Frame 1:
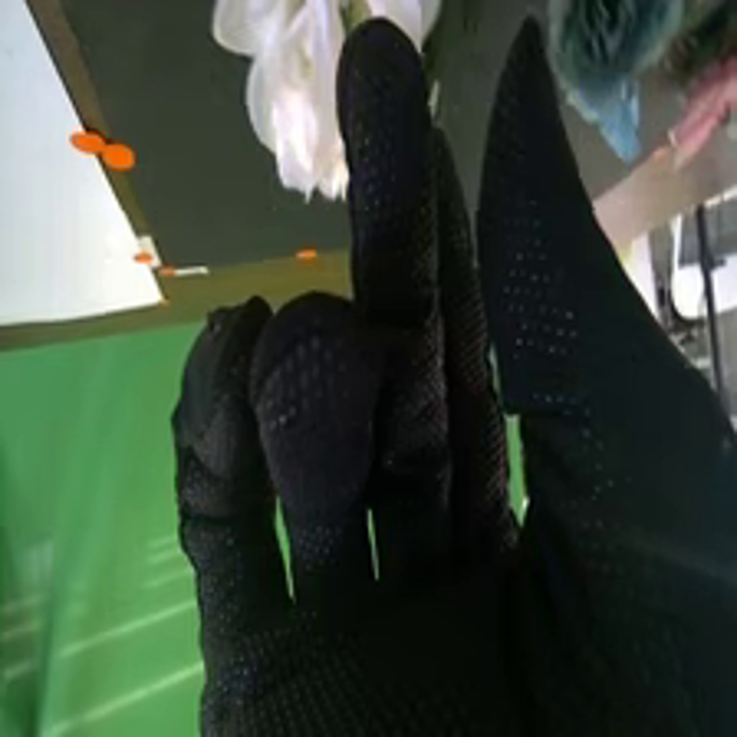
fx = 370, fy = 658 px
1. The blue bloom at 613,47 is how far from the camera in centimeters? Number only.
13.4
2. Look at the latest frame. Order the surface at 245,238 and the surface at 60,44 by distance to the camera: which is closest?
surface at 60,44
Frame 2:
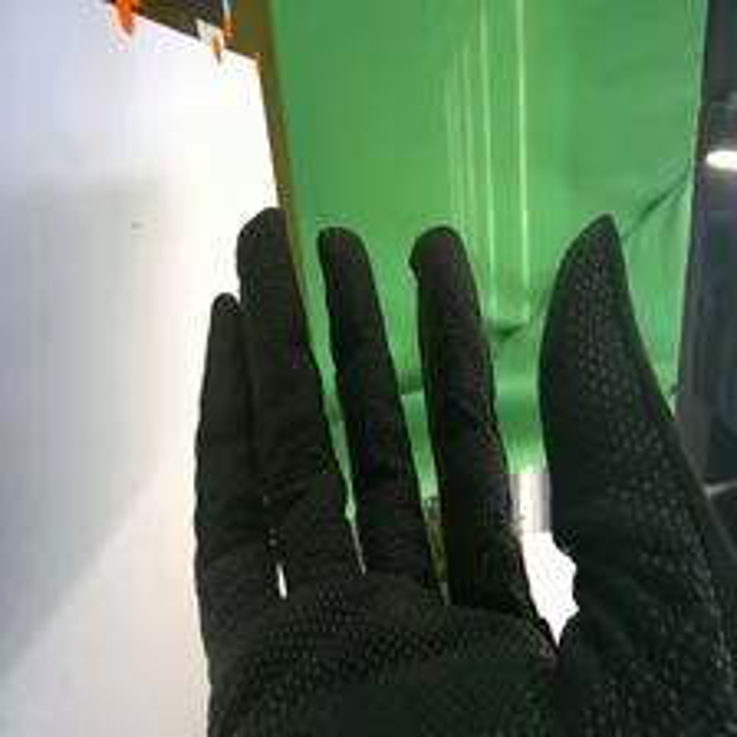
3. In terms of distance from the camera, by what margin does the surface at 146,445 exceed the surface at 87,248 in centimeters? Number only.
2.8
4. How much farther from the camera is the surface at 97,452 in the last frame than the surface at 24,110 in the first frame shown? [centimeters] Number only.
2.5
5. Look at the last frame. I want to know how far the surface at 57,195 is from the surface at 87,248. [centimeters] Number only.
1.7
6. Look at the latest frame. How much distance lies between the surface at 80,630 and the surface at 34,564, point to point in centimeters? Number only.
2.8
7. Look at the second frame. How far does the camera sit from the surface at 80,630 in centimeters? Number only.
16.4
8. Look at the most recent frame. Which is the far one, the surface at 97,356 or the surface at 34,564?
surface at 97,356
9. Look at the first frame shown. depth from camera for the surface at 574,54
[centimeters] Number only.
14.3
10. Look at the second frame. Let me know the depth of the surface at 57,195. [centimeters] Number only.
16.6
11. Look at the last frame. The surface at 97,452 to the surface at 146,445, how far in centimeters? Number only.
3.0
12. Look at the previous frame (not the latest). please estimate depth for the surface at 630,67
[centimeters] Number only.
13.5
